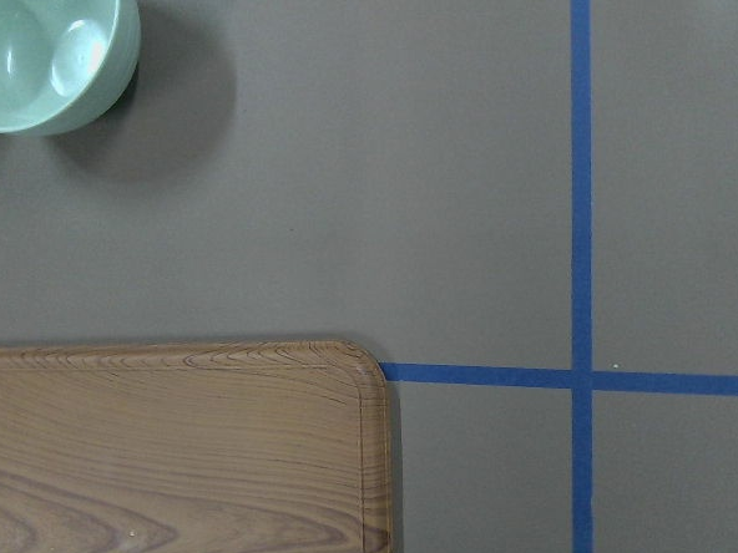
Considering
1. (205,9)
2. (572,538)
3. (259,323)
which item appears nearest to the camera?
(572,538)

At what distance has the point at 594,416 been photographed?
12.18 inches

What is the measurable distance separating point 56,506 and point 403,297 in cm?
24.6

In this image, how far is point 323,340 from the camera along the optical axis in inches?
13.41

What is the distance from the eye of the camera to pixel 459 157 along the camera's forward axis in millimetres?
335

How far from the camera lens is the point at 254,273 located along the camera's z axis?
35.3 centimetres

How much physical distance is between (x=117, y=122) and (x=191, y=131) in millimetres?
53

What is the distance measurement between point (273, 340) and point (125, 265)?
111mm

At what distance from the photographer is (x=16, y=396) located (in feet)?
1.19

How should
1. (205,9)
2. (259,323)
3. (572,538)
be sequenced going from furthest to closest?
(205,9)
(259,323)
(572,538)

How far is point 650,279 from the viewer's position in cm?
31.0

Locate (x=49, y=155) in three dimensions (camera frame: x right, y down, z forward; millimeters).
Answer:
(-215, -82, 388)

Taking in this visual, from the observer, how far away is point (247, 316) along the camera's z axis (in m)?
0.35

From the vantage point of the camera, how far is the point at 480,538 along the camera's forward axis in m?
0.32

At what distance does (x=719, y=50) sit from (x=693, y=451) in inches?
8.46

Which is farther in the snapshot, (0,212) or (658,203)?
(0,212)

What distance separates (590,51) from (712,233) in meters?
0.12

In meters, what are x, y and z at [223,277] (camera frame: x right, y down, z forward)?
(-0.089, 0.000, 0.357)

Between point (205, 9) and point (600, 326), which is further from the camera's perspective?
point (205, 9)

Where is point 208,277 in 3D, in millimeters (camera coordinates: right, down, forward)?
(-99, 0, 359)

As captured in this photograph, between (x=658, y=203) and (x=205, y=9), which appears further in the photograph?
(x=205, y=9)

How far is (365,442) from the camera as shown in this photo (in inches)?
12.55

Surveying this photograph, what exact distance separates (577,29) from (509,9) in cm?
4.1
